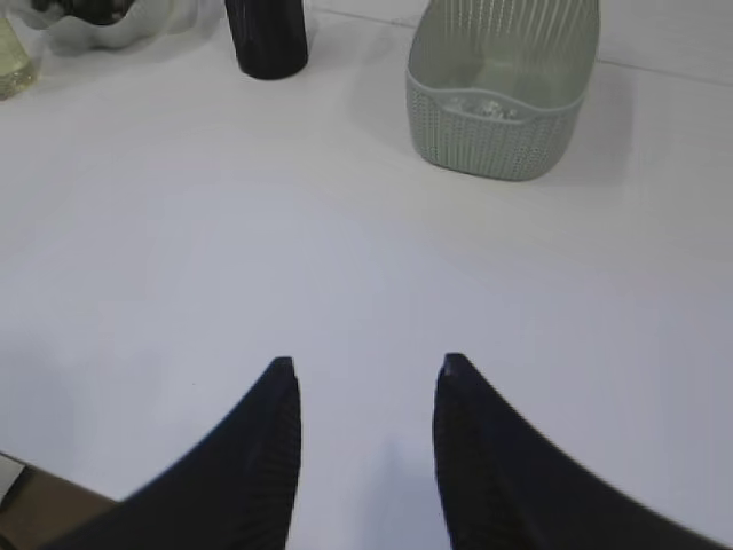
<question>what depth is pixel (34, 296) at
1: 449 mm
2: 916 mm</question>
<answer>1</answer>
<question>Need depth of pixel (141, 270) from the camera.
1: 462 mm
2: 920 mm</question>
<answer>1</answer>
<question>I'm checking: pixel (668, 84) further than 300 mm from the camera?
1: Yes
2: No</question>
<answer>1</answer>
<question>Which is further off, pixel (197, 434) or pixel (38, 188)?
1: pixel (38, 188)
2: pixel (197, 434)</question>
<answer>1</answer>
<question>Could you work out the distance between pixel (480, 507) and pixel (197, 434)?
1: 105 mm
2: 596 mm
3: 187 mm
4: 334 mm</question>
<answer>4</answer>
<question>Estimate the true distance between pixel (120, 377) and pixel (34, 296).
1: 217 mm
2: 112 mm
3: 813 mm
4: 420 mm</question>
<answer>2</answer>
